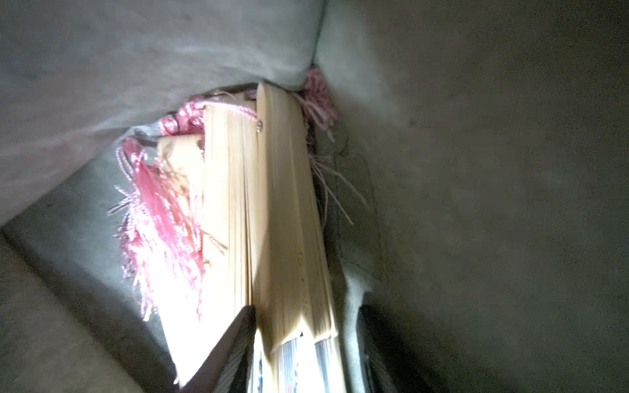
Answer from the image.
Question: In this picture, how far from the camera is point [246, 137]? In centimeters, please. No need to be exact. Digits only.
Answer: 10

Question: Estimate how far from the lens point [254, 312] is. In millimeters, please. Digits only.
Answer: 88

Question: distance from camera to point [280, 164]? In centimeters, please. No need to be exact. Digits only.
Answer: 9

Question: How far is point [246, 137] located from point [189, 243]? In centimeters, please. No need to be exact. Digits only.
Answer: 6

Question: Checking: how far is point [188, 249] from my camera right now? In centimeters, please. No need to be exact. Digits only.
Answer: 11

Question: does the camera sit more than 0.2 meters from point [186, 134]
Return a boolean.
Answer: False

